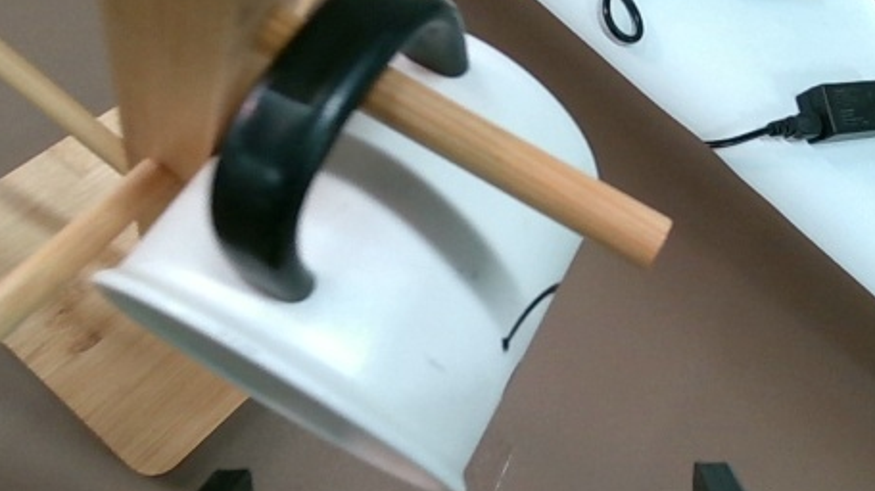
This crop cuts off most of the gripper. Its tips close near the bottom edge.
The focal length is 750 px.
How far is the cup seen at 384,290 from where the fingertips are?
5.4 cm
